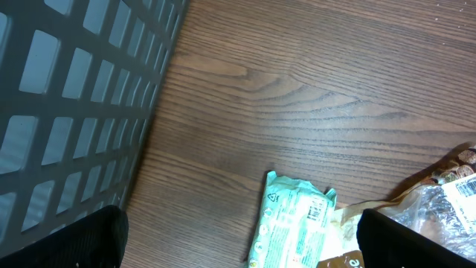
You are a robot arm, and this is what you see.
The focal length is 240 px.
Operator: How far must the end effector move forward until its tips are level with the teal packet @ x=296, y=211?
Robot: Roughly 12.4 cm
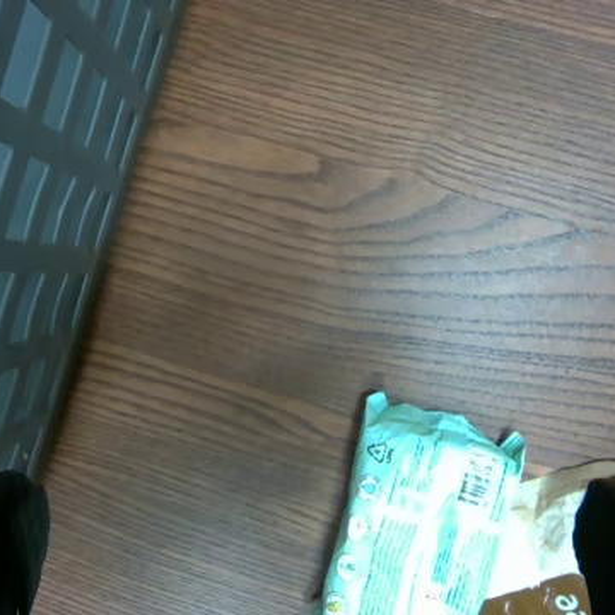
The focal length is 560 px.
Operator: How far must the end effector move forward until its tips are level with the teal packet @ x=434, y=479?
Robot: Roughly 12.6 cm
